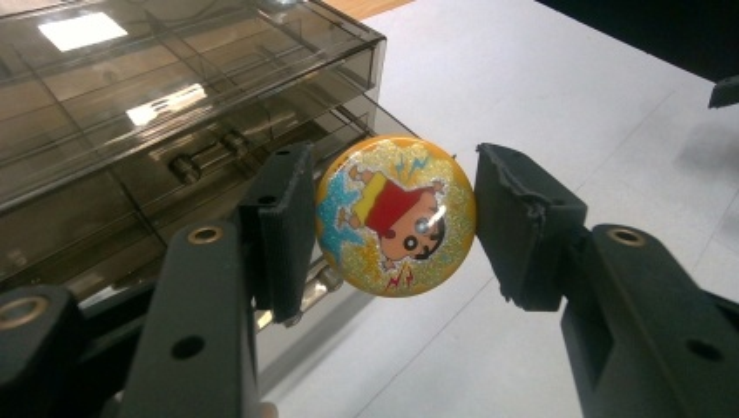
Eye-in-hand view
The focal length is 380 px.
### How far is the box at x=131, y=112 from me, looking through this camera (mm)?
160 mm.

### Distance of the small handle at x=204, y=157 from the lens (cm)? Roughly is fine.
16 cm.

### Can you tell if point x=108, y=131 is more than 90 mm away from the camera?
Yes.

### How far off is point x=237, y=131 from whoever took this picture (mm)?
175 mm.

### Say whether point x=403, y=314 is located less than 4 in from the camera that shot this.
No.

